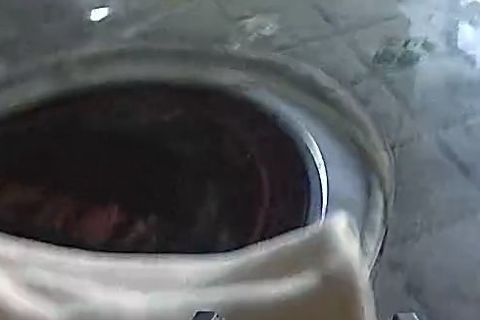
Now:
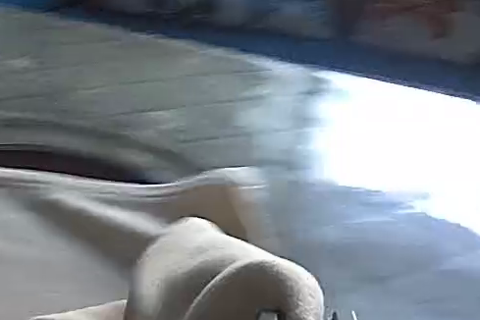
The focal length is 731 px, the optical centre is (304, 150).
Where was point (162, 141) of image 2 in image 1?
[261, 52]
